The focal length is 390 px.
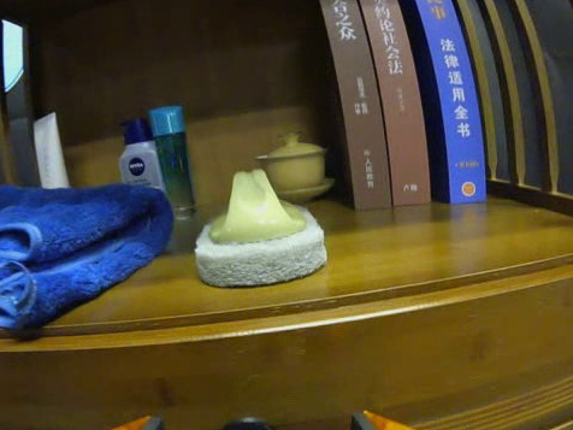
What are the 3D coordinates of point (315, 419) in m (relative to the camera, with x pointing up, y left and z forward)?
(-0.107, -0.015, 0.158)

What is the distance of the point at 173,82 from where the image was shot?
47.2 cm

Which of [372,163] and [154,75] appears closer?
[372,163]

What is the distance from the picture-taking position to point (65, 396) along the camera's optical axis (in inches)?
5.88

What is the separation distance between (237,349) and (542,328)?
15.1 cm

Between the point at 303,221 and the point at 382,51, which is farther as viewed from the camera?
the point at 382,51

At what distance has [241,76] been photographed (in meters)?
0.477

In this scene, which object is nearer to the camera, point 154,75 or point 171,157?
point 171,157

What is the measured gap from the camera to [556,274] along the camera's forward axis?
0.168m

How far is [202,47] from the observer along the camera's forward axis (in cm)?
46.9

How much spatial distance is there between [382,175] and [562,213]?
166 millimetres

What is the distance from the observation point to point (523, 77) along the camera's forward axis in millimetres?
297

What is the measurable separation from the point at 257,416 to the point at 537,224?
0.238 m

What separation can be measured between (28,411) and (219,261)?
143 millimetres

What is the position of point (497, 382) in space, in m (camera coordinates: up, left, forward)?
(-0.092, -0.110, 0.163)

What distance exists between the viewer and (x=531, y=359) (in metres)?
0.163

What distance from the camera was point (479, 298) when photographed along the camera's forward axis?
0.156 m
